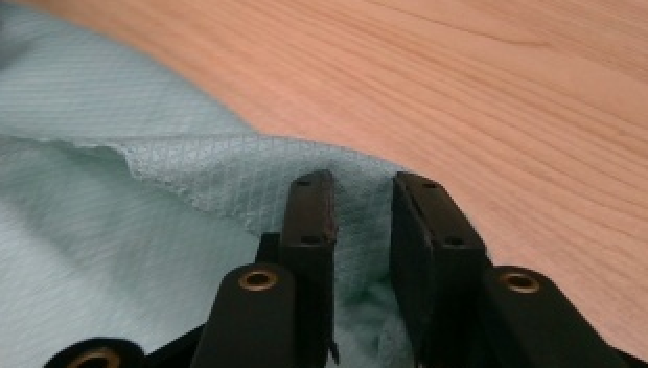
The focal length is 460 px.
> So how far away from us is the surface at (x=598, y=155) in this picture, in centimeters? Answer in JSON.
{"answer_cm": 14.6}
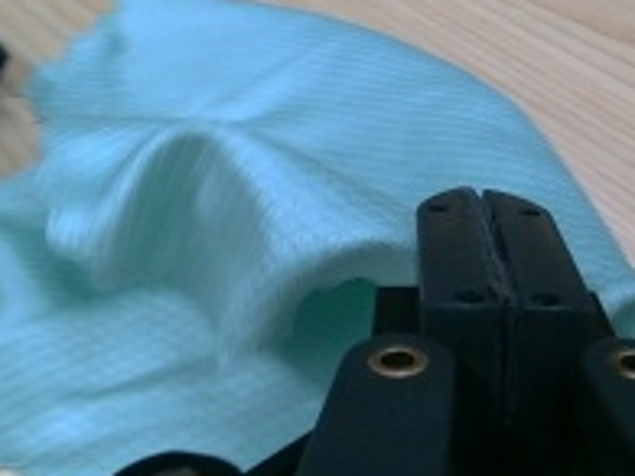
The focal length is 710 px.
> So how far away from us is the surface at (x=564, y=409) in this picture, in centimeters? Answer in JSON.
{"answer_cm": 7.5}
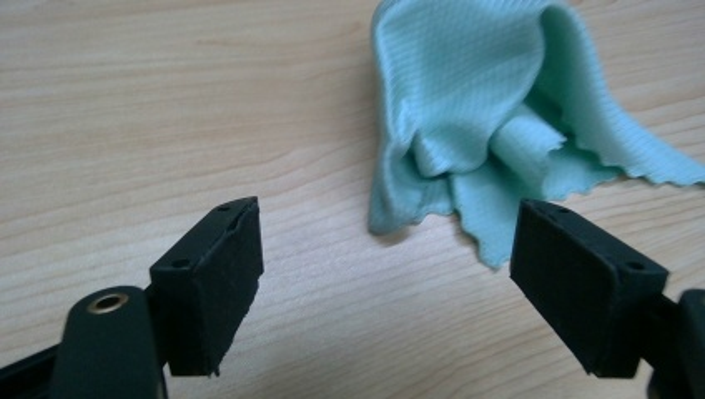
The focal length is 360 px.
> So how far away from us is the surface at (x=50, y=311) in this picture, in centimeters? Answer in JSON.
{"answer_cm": 12.1}
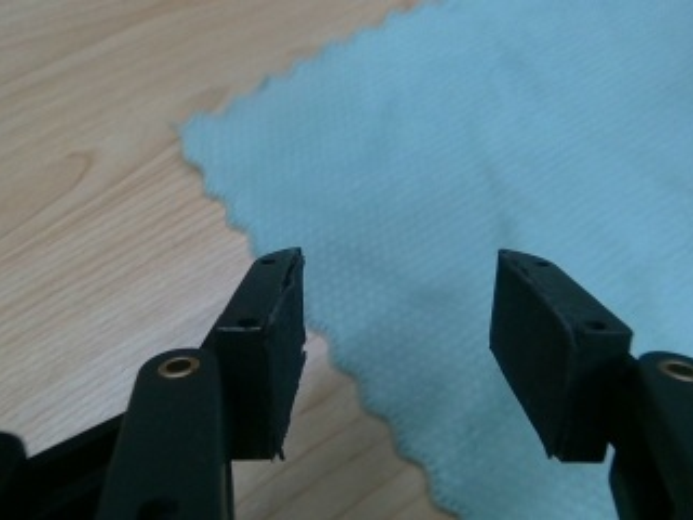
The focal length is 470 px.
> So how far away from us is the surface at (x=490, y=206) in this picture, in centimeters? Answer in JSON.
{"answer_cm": 14.5}
